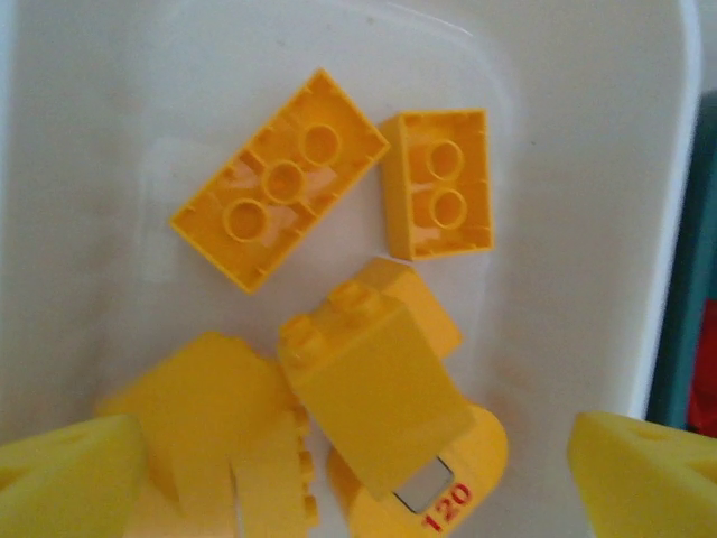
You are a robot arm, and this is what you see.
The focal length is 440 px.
**Distance between the white bin located at [583, 168] and point [226, 50] please
No need to be exact.**
Estimated: 5 inches.

**How far away from the viewer does point [226, 50] sit? No need to be exact.**
Somewhere near 5 inches.

**How far is the white bin located at [583, 168] from where the picture was taken? No need to be exact.**
6 inches.

**Camera distance of point [431, 47]? No need to be exact.**
It's roughly 6 inches from the lens.

**How far is point [67, 75] located from point [431, 47]? No need to be exact.**
4 inches or so.

